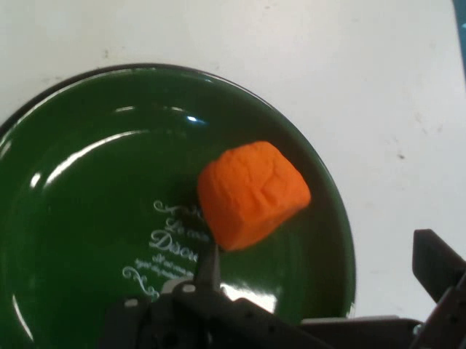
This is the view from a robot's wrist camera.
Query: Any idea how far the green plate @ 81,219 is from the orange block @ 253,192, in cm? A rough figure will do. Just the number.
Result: 10
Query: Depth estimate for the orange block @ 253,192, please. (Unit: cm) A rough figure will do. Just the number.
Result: 26
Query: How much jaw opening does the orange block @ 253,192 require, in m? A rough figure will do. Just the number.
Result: 0.06
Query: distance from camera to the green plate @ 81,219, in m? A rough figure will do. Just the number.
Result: 0.26
